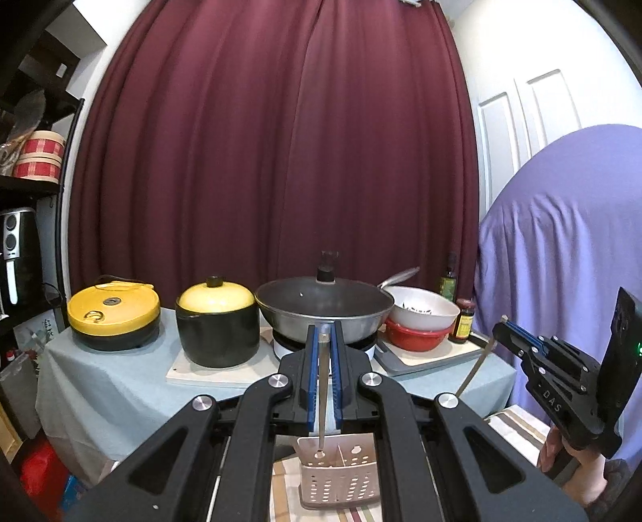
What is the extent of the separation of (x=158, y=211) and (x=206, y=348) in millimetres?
578

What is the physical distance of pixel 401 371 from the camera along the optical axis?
0.532 meters

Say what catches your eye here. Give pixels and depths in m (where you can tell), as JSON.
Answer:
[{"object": "chopstick", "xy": [322, 385]}, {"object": "perforated holder", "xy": [341, 478], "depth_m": 0.248}]

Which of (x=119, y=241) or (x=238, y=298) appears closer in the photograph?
(x=238, y=298)

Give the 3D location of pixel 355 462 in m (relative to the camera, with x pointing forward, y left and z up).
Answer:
(0.310, -0.052, -0.314)

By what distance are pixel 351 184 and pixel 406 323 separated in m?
0.559

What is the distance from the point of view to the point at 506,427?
0.392m

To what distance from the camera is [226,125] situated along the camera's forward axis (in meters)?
0.743

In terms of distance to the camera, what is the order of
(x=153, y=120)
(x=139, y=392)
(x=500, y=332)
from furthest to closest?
(x=153, y=120), (x=139, y=392), (x=500, y=332)

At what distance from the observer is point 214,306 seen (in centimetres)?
48.5

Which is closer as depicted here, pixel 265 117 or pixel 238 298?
pixel 238 298

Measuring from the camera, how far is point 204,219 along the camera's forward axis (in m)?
0.813

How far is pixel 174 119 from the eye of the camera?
0.678 m

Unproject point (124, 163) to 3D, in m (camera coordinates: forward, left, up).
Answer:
(0.662, 0.783, 0.420)

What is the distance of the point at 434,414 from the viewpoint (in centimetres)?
6.3

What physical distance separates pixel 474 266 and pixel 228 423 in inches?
41.02

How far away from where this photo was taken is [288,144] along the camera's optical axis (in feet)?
2.613

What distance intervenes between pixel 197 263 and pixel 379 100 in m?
0.982
